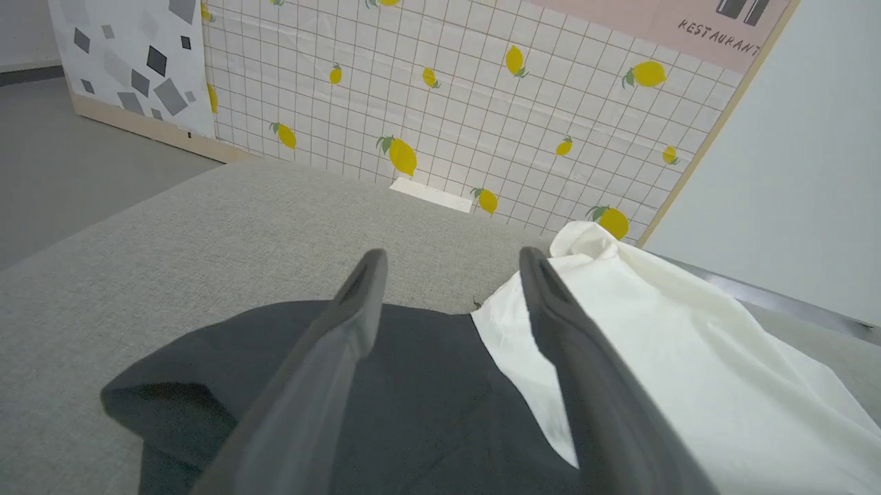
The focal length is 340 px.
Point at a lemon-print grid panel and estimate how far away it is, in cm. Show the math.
Position in the image: (482, 103)
Opposite edges: (204, 25), (690, 159)
Apparent size = sqrt((690 - 204)**2 + (159 - 25)**2) = 504 px
True size ~ 117.0 cm
Distance from the camera = focal length * true size / apparent size = 340 * 117.0 / 504 = 78.9 cm
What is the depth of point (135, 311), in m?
0.21
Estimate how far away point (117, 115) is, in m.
0.98
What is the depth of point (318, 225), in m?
0.32
